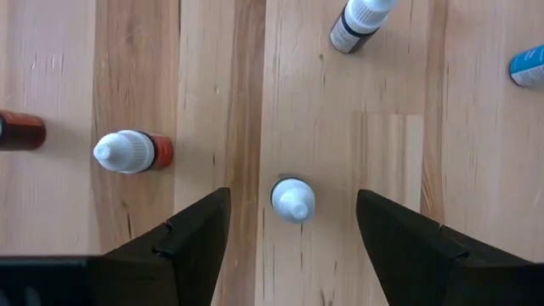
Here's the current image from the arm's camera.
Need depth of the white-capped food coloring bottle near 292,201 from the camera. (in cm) About 10.3 centimetres.
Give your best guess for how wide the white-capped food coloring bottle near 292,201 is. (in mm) About 19 millimetres.
